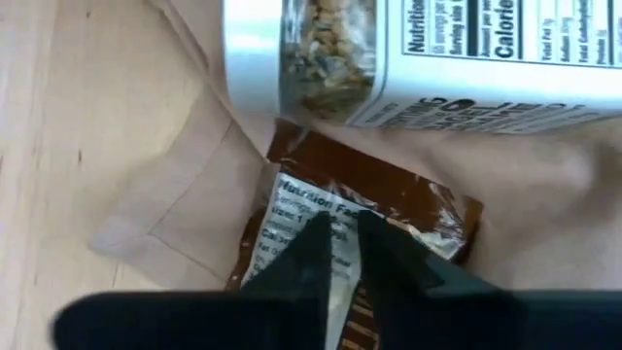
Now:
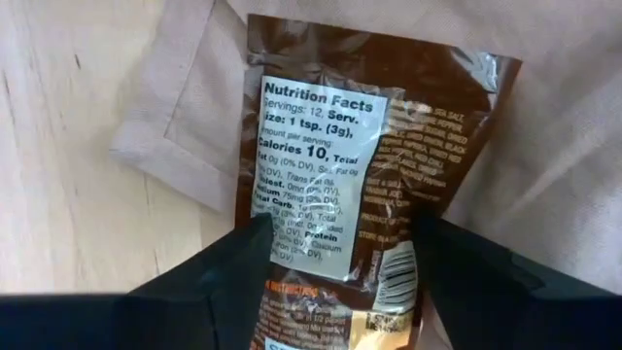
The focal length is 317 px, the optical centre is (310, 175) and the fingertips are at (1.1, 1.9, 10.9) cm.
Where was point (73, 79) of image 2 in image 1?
[70, 174]
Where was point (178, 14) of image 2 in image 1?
[192, 136]
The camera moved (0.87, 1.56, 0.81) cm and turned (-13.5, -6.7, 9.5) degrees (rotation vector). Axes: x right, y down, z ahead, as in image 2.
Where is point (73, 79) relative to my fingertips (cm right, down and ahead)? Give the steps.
Same point in image 1: (70, 174)
Lens distortion: small
With the camera's turn undone = (70, 174) rotated by (13.5, 6.7, -9.5) degrees = (118, 136)
Parallax in y = 136 − 79 = 57 px
Pixels from centre = 136 − 175 = -39 px
Depth = (focal length × move down − pixels from centre × move ahead) / parallax = (317 × 1.56 − (-39) × 0.81) / 57 = (494.52 − (-31.59)) / 57 = 526.11 / 57 = 9.2 cm
Right of the camera = (x − centre x) × depth / focal length = (73 − 310) × 9.2 / 317 = -6.9 cm
Down from the camera = (y − centre y) × depth / focal length = (79 − 175) × 9.2 / 317 = -2.8 cm
From the fingertips = (right, down, depth) − fingertips = (-6.9, -2.8, 9.2) − (1.1, 1.9, 10.9) = (-8.0, -4.7, -1.7) cm
Would closing now pinch that exact spot? no
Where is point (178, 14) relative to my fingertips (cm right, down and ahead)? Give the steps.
Same point in image 1: (192, 136)
Lens distortion: small
With the camera's turn undone = (192, 136) rotated by (13.5, 6.7, -9.5) degrees = (217, 78)
Parallax in y = 78 − 14 = 64 px
Pixels from centre = 78 − 175 = -97 px
Depth = (focal length × move down − pixels from centre × move ahead) / parallax = (317 × 1.56 − (-97) × 0.81) / 64 = (494.52 − (-78.57)) / 64 = 573.09 / 64 = 9.0 cm
Right of the camera = (x − centre x) × depth / focal length = (178 − 310) × 9.0 / 317 = -3.7 cm
Down from the camera = (y − centre y) × depth / focal length = (14 − 175) × 9.0 / 317 = -4.6 cm
From the fingertips = (right, down, depth) − fingertips = (-3.7, -4.6, 9.0) − (1.1, 1.9, 10.9) = (-4.8, -6.5, -1.9) cm
Would closing now pinch that exact spot? no
